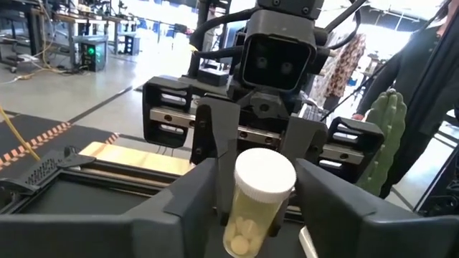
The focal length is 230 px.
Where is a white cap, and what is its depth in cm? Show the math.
Pixel: (265, 174)
Edges: (236, 161), (291, 188)
Size in the image = √((291 - 236)² + (188 - 161)²) = 61 px
Physical size ≈ 2.6 cm
Depth = focal length × physical size / size in the image = 230 × 2.6 / 61 = 9.8 cm
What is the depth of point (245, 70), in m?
0.18
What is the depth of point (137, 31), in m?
5.01
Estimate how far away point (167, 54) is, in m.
5.18
